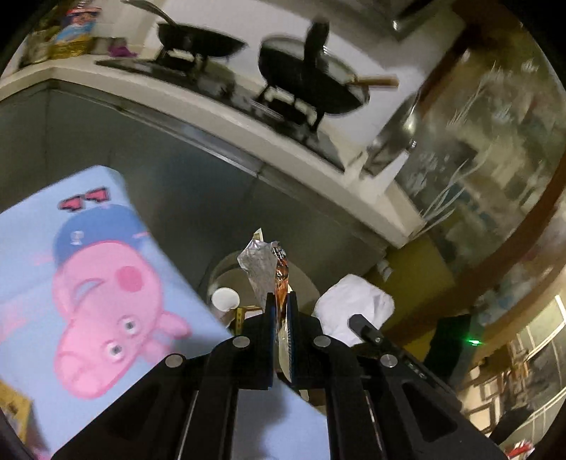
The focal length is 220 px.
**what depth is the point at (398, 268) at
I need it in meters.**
Estimated at 0.475 metres.

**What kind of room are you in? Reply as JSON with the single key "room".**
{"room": "kitchen"}

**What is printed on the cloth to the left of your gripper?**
A pink cartoon pig

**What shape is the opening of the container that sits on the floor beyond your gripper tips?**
The container's opening is round.

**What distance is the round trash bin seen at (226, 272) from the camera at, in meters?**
Approximately 0.366 metres.

